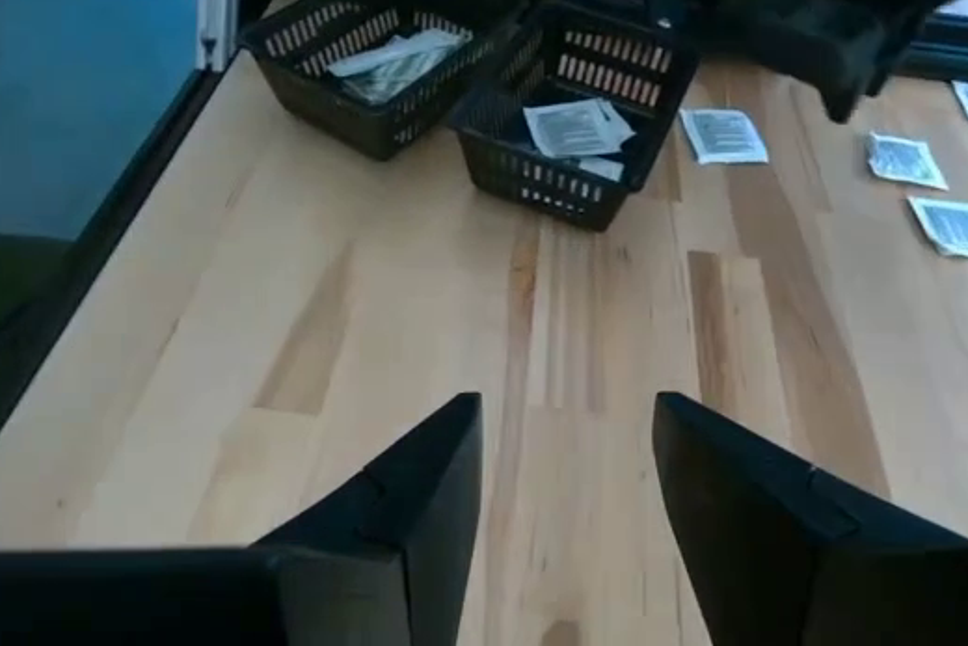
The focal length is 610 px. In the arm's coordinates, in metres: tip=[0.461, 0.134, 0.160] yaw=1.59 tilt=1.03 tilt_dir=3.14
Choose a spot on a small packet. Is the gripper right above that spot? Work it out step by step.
Small packet: at (961, 226)
Going straight down, the gripper lands at: (529, 615)
Offset right in the image ~ 0.284 m
Offset up in the image ~ 0.234 m
Image right, in the arm's axes = (cos(yaw), sin(yaw)) = (cos(1.59), sin(1.59)) = (-0.019, 1.000)
Image up, in the arm's axes = (-sin(yaw), cos(yaw)) = (-1.000, -0.019)
Move = offset right * image right + offset up * image up = 0.284 * (-0.019, 1.000) + 0.234 * (-1.000, -0.019) = (-0.239, 0.280) m
Goal = tip + move = (0.461, 0.134) + (-0.239, 0.280) = (0.222, 0.414) m
Length of the move = sqrt((-0.239)**2 + 0.280**2) = 0.368 m
Lined up (within 0.02 m)? 0.368 >= 0.02, so no
